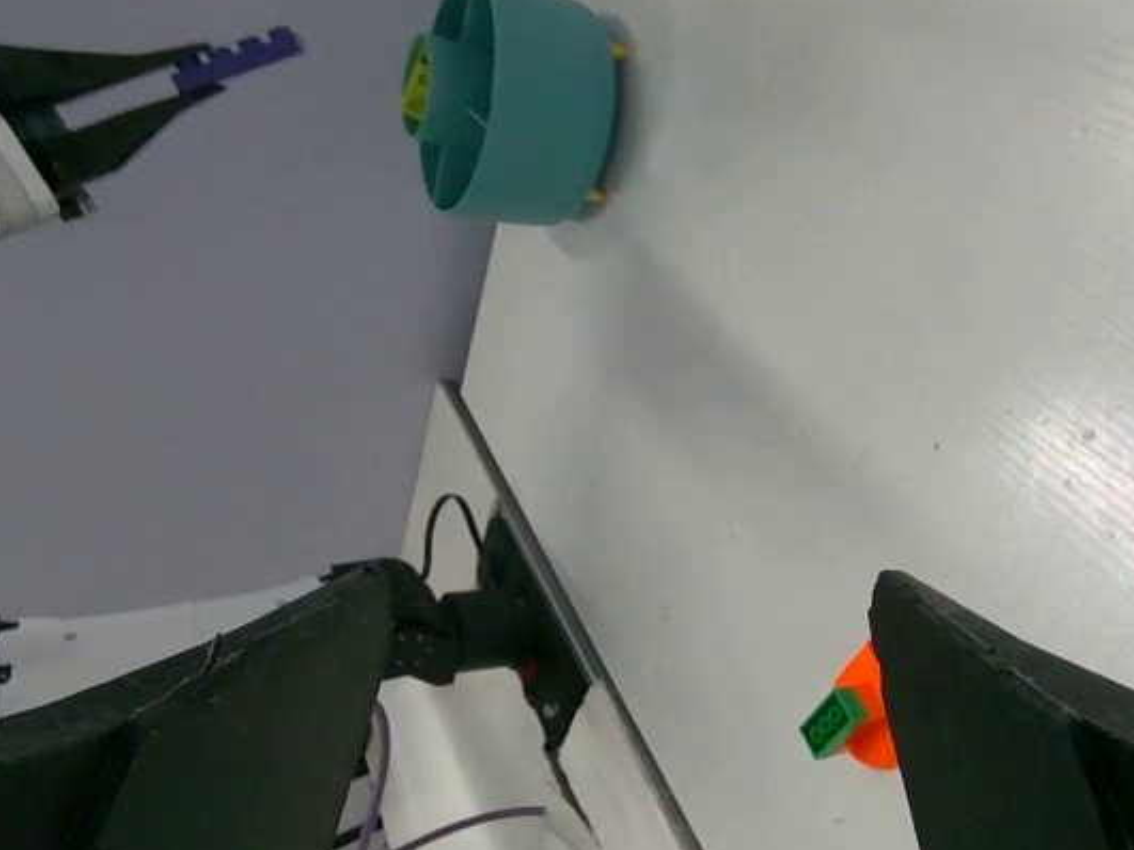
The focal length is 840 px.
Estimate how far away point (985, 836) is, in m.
0.097
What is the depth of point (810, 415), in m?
0.398
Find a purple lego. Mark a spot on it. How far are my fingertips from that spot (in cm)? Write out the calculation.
Where the fingertips would meet: at (626, 587), depth ≈ 14.9 cm
Purple lego: at (216, 65), depth ≈ 41.2 cm
Forward = object depth - fingertip depth = 41.2 - 14.9 = 26.3 cm
Right of the fingertips ≈ -21.3 cm
Down from the fingertips ≈ -22.5 cm
Total distance = sqrt(forward^2 + right^2 + down^2) = sqrt(26.3^2 + (-21.3)^2 + (-22.5)^2) = 40.6 cm
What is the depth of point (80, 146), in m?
0.369
